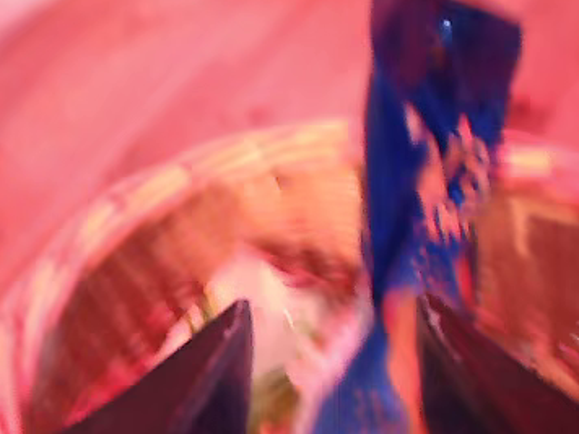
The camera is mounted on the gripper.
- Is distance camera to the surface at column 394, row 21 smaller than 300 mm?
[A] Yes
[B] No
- [A]
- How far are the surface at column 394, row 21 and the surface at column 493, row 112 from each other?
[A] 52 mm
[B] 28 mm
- [B]
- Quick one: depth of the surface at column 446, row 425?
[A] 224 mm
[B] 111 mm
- [B]
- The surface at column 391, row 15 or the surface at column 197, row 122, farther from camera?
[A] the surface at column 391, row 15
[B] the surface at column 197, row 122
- [B]
